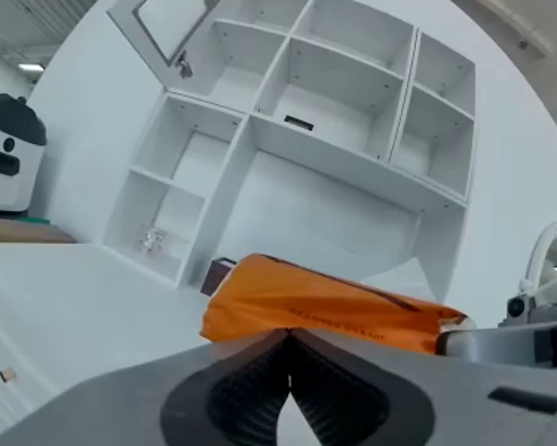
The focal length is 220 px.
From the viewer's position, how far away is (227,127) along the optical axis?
0.67 metres

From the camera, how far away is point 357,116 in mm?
825

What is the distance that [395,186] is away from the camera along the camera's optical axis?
0.65m

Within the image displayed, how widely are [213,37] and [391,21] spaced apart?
67.4 cm

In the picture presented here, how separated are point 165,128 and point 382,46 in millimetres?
923

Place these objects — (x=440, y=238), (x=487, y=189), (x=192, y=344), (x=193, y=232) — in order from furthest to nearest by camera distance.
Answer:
(x=487, y=189) > (x=440, y=238) > (x=193, y=232) > (x=192, y=344)

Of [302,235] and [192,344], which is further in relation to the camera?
[302,235]

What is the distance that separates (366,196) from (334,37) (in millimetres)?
727

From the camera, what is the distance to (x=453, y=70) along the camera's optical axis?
669mm

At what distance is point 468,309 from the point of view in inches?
30.58

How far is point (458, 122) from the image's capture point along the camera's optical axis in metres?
0.62

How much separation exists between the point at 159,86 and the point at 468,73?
4.365 ft

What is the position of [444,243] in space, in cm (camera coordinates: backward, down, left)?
(-61.7, 6.6, -53.1)

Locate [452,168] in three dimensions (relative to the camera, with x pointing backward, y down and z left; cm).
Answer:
(-65.3, -18.8, -60.7)

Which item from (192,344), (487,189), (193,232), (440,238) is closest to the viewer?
(192,344)

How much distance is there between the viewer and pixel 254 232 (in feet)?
2.63

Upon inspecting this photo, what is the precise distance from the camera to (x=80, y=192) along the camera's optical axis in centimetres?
83.4

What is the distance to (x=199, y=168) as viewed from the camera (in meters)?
0.82

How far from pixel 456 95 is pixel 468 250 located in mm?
657

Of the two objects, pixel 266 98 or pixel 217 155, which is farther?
pixel 217 155

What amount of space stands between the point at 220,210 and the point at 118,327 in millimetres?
434

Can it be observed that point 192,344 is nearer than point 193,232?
Yes

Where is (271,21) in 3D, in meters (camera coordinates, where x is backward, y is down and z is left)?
(-0.838, -0.946, 0.039)
